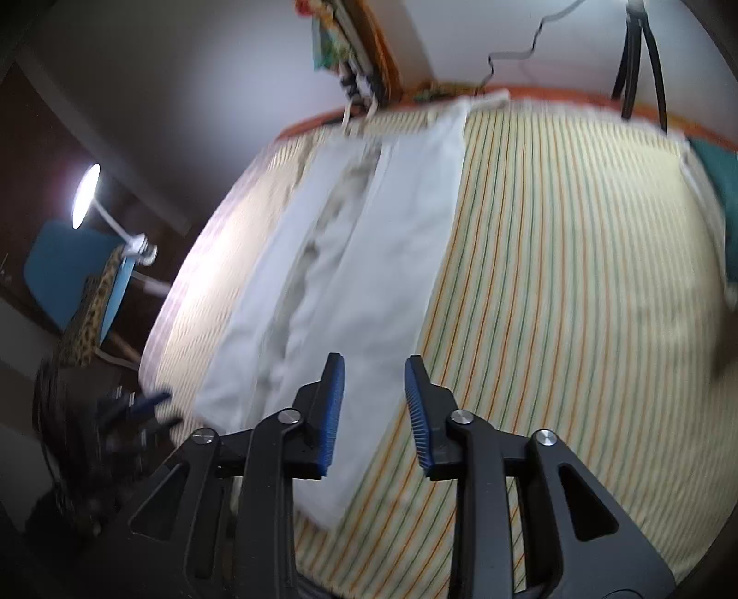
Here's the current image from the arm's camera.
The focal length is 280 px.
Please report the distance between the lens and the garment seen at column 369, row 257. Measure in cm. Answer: 27.5
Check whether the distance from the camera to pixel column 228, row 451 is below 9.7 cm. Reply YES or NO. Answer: YES.
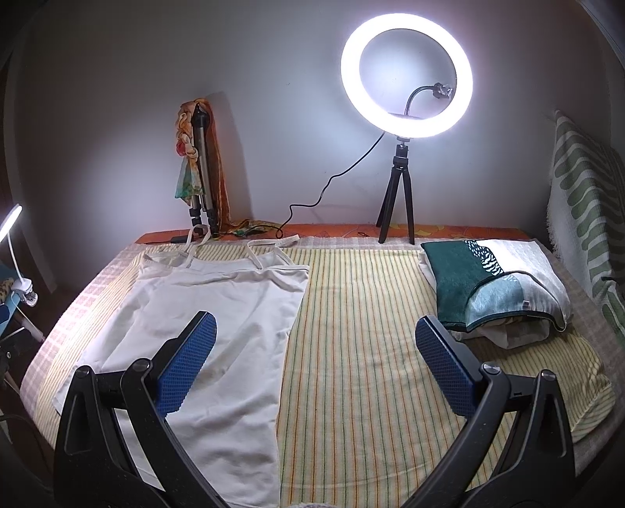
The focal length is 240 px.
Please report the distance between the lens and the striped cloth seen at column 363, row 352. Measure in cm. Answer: 29.8
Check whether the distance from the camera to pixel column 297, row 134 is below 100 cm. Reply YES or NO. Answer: YES.
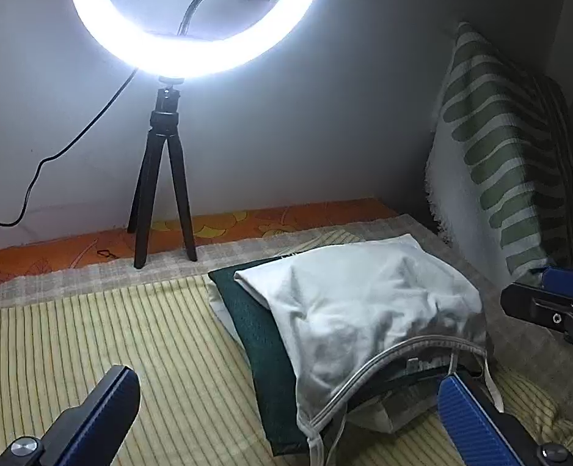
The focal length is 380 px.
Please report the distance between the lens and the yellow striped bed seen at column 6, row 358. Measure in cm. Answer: 27.0
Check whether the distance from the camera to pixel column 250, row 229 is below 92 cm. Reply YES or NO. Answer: YES.
